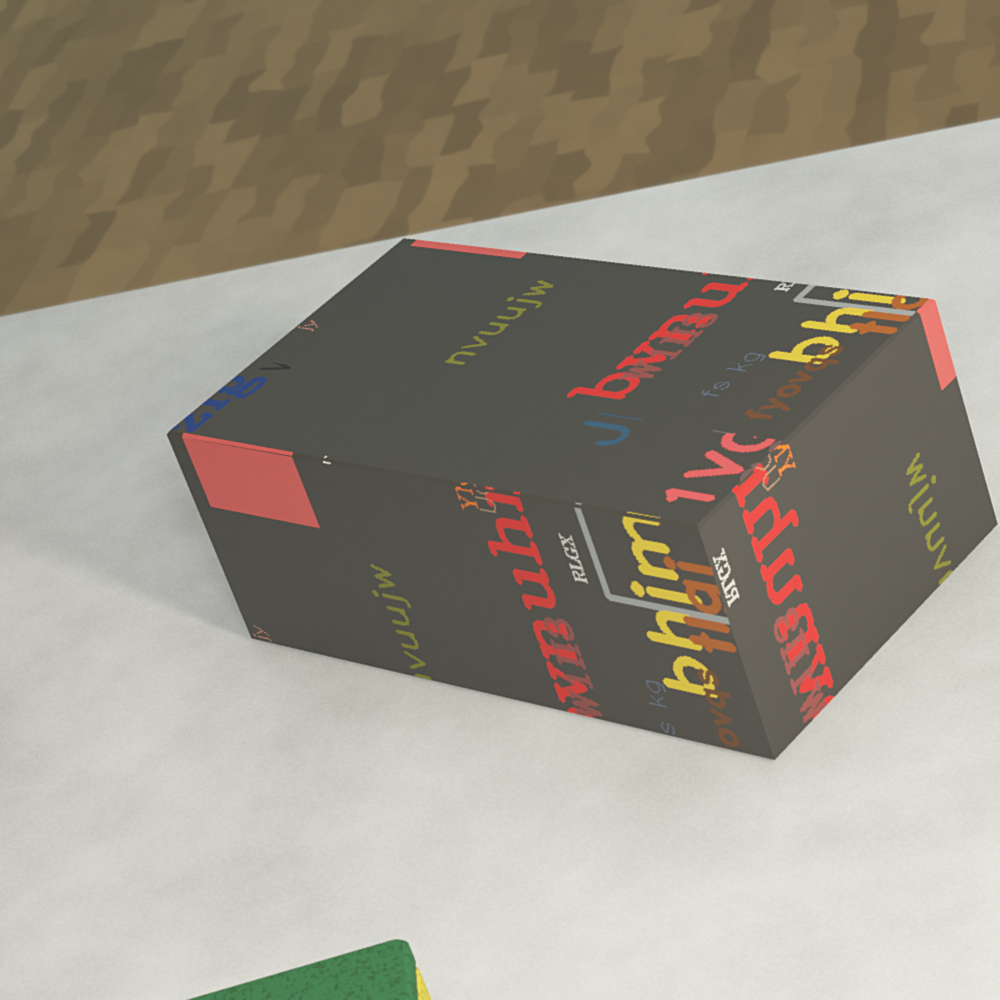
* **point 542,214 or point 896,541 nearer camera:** point 896,541
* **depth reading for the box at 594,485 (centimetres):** 75.9
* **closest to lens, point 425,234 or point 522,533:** point 522,533
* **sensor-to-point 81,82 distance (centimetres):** 295.4
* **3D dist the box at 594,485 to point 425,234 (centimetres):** 29.8
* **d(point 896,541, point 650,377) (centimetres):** 6.7
